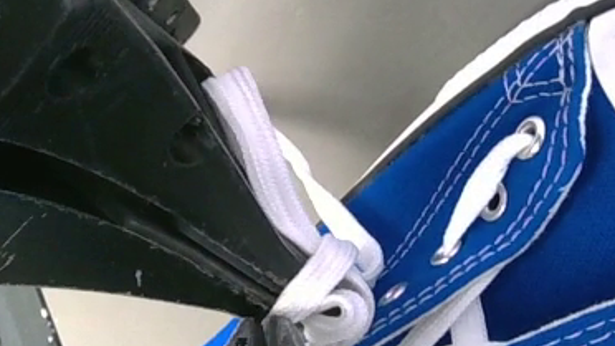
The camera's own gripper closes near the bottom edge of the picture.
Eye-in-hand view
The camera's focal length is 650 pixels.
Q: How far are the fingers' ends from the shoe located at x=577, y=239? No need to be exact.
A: ~0.07 m.
